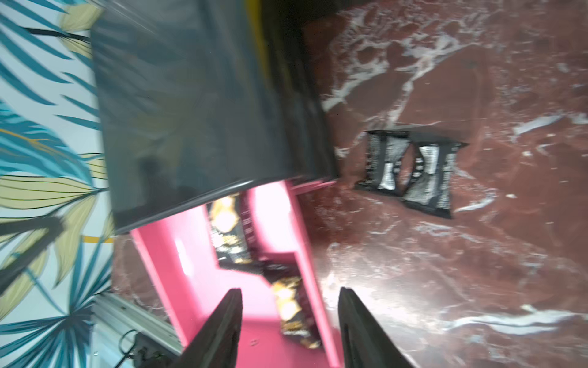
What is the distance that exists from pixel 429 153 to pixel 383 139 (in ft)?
0.15

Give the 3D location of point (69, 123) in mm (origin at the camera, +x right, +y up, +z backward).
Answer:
(-534, 131, -501)

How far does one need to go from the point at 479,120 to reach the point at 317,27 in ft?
0.76

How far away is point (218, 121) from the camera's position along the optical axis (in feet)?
0.42

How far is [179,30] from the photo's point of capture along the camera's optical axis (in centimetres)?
14.5

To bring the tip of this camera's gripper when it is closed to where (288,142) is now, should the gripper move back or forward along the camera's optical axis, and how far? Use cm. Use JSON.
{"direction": "forward", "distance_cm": 4.0}

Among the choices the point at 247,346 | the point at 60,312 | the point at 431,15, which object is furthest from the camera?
the point at 60,312

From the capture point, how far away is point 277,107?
0.14 m

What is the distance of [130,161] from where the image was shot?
171mm

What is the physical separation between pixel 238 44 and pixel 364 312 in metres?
0.15

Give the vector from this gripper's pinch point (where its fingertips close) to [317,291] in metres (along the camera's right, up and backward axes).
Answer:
(0.020, -0.023, -0.054)

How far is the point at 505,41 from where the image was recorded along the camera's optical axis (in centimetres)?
20.8

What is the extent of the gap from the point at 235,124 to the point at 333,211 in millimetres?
197

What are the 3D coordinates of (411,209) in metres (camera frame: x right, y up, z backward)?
(0.145, -0.031, -0.243)

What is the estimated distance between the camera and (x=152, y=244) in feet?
0.70

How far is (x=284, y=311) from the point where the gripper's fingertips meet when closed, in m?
0.09

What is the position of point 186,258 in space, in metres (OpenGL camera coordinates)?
(-0.114, -0.081, -0.231)

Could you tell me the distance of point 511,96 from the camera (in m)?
0.21

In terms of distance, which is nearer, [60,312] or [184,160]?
[184,160]

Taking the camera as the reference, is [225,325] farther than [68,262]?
No

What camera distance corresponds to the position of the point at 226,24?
0.13 meters

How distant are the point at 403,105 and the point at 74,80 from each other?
0.73 m

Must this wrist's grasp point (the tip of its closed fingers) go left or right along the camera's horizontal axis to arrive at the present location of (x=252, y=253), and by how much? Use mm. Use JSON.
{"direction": "left", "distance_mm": 32}

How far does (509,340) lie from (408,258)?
107 mm

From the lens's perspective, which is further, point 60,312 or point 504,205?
point 60,312

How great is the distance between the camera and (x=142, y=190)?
16.3 centimetres

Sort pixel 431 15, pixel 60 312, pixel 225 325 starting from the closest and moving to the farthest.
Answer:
pixel 225 325, pixel 431 15, pixel 60 312
